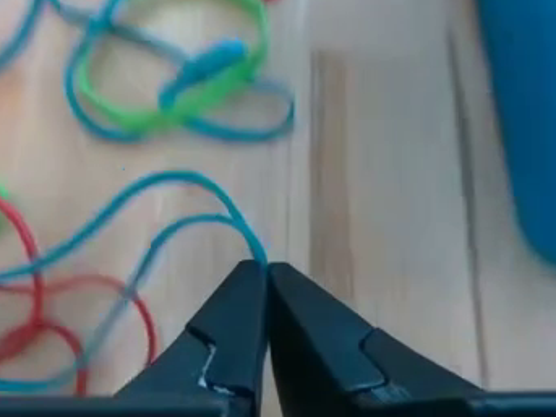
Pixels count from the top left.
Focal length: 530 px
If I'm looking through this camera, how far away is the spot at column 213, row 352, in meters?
Roughly 0.067 meters from the viewpoint.
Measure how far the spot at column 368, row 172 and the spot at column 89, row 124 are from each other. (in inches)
About 3.2 inches, straight-line.
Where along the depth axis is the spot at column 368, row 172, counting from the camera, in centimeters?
Its depth is about 15.5 centimeters.
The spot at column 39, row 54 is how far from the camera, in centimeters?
About 15.7 centimeters from the camera.
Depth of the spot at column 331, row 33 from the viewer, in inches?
Estimated at 6.7 inches.
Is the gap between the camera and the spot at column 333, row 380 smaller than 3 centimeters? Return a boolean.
False
